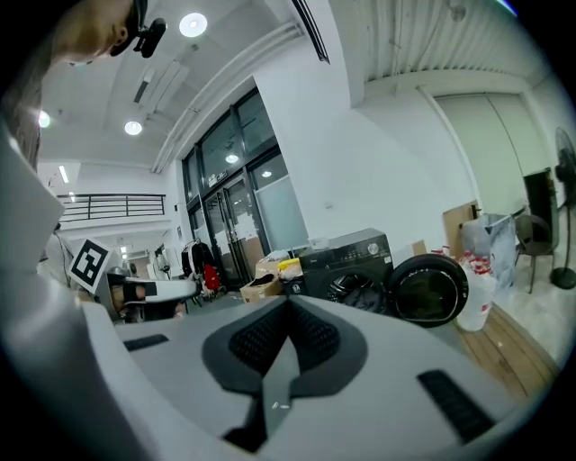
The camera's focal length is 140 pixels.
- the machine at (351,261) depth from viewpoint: 31 in.
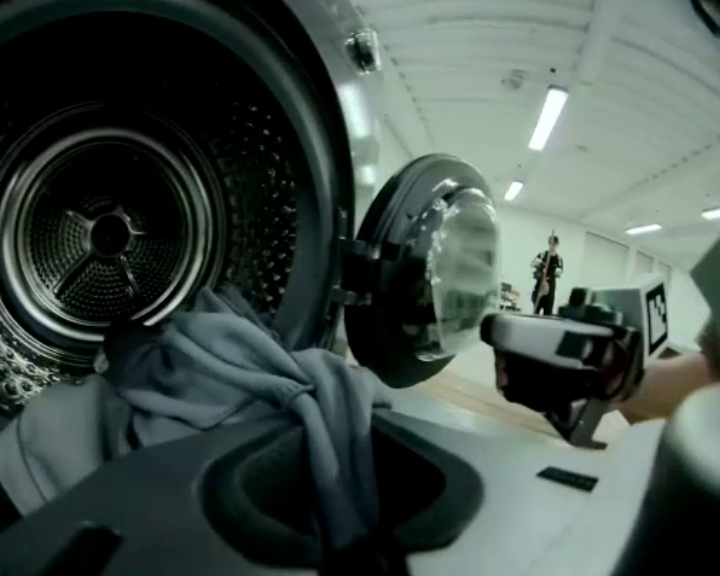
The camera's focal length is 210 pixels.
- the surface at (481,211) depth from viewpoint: 15 in.
